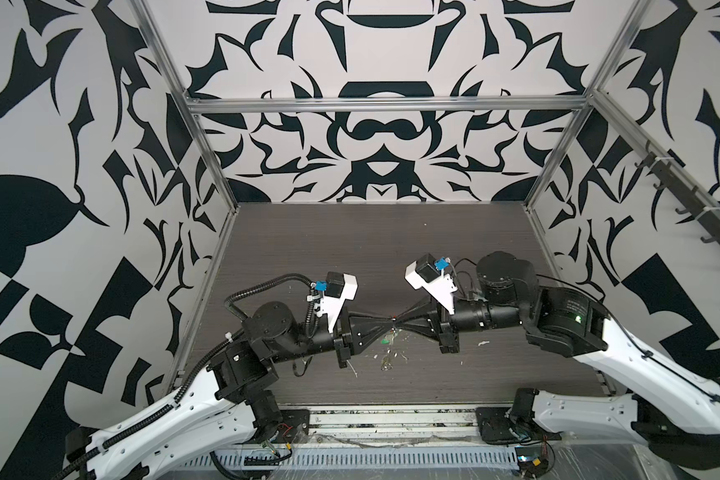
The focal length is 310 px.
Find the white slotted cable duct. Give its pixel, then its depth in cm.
(491, 456), 71.7 cm
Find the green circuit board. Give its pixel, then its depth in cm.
(532, 461), 71.1 cm
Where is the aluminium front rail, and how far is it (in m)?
(399, 425), 0.768 m
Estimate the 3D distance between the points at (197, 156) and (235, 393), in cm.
87.0
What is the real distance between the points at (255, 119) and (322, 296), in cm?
75.5
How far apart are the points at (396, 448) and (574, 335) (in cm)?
52.6
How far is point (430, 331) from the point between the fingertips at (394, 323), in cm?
6.3
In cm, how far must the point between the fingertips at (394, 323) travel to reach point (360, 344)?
6.7
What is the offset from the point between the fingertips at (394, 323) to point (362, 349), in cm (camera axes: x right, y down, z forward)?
-5.4, 4.0, -0.9
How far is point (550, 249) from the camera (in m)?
1.156
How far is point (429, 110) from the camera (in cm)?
98.3
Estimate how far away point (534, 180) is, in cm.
119.4
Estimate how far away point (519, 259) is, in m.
0.413
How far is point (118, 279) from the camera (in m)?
0.691
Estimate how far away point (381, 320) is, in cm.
52.8
